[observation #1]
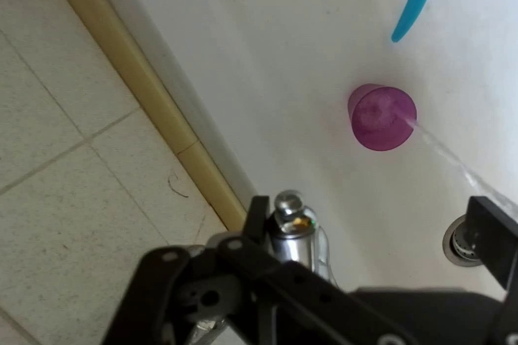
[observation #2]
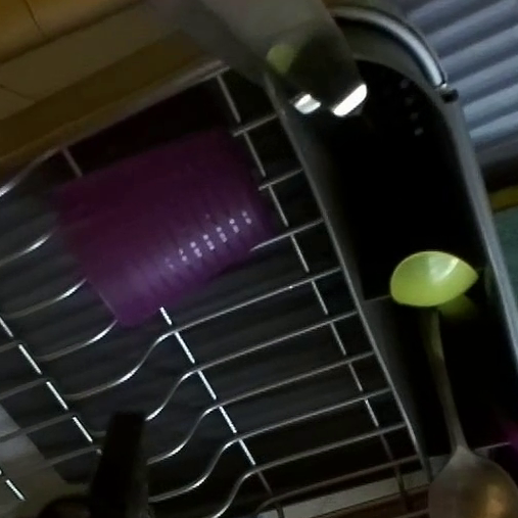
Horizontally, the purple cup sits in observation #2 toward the left.
